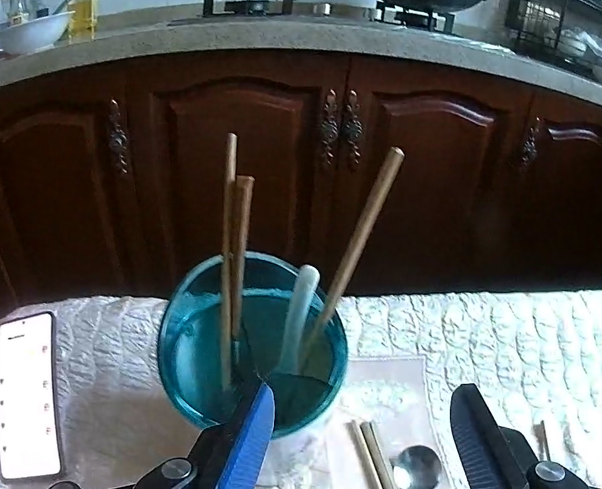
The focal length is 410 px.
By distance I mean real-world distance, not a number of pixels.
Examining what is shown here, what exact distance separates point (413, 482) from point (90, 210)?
2.433 feet

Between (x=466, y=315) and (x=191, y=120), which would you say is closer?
(x=466, y=315)

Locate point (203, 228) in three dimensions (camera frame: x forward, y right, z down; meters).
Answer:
(0.798, -0.194, -0.034)

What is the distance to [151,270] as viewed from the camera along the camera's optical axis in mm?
837

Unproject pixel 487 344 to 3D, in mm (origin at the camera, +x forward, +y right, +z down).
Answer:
(347, 174, 92)

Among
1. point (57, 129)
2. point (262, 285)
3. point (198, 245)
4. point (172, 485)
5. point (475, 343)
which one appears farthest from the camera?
point (198, 245)

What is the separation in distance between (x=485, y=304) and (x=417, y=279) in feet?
1.805

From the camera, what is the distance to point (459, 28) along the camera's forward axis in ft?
3.406

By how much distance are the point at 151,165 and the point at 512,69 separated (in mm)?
684

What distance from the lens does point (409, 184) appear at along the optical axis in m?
0.781

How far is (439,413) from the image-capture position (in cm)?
31.4

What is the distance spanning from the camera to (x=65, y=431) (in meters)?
0.279

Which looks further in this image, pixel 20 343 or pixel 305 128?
pixel 305 128

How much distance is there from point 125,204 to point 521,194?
2.724ft

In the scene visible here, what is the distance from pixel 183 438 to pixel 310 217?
567mm

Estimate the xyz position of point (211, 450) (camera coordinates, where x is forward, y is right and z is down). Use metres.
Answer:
(0.084, -0.022, 0.046)

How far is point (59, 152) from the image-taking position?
66.4 cm

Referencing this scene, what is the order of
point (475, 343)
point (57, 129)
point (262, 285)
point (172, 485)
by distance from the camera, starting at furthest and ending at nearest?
point (57, 129) > point (475, 343) > point (262, 285) > point (172, 485)

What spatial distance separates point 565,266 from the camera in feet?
3.106

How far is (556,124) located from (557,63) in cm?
37.3

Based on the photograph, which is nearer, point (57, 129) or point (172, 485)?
point (172, 485)

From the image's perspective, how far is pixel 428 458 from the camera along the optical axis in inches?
10.60
